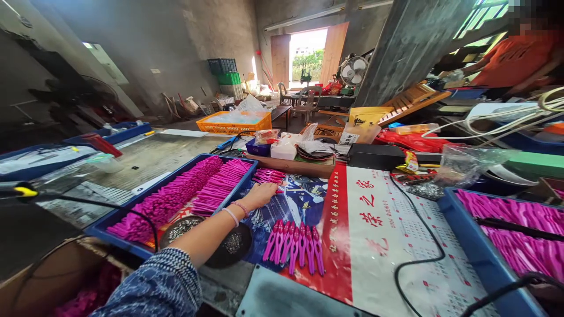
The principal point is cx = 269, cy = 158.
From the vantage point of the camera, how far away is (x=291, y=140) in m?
0.48

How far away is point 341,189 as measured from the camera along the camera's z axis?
0.49 m

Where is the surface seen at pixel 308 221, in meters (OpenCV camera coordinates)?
(0.110, 0.236, 0.391)

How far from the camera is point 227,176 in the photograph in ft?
1.59

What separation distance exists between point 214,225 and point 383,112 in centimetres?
95.0

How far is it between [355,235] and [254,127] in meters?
0.83

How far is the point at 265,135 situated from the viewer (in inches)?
19.45

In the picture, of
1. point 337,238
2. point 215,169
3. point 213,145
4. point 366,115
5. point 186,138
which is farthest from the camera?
point 186,138

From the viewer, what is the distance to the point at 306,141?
488 millimetres

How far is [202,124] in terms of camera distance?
103.6 cm

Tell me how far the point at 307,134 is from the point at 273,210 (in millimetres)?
359

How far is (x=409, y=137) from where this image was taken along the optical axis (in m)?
0.66

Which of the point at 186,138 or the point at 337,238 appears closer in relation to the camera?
the point at 337,238

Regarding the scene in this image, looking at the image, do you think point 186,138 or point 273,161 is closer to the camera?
point 273,161

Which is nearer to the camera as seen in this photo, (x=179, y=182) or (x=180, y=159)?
(x=179, y=182)

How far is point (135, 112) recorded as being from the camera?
3700 mm

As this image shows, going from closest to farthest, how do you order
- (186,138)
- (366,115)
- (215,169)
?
(215,169), (366,115), (186,138)

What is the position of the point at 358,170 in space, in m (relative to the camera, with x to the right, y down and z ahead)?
(0.367, 0.064, 0.569)

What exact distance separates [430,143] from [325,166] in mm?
568

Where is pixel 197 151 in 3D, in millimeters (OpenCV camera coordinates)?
(-412, -53, 801)

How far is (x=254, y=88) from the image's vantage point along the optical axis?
453.8cm

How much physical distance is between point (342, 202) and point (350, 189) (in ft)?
0.26

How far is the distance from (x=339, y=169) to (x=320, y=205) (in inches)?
9.16
